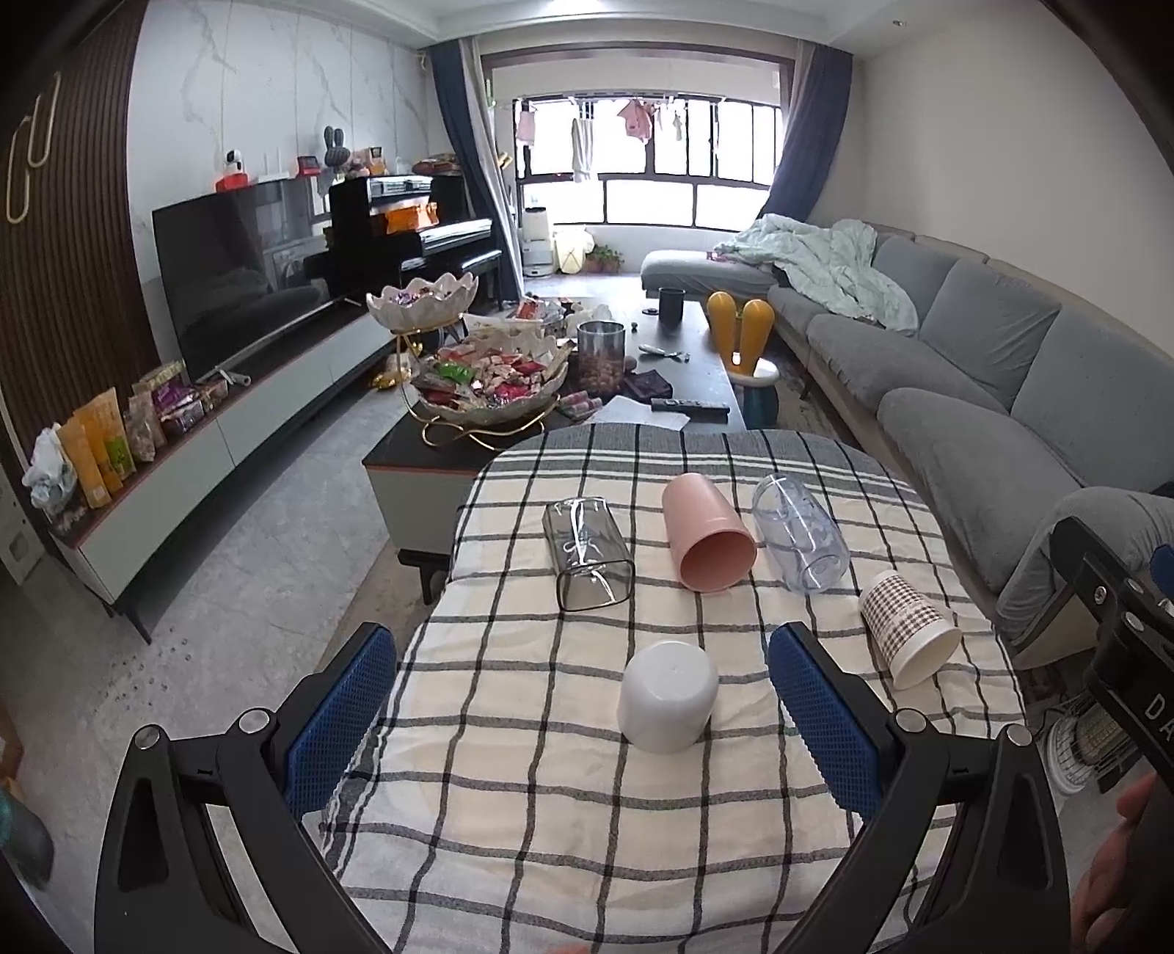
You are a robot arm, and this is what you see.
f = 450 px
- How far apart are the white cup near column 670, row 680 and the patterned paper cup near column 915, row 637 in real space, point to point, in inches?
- 8.2 inches.
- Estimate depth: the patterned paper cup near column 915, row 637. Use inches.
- 10.7 inches.
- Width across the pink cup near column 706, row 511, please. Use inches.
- 2.7 inches.
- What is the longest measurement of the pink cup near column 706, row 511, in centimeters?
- 11.6 centimeters.
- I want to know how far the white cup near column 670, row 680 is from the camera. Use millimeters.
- 265 millimeters.
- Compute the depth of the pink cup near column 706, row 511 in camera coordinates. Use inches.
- 15.3 inches.
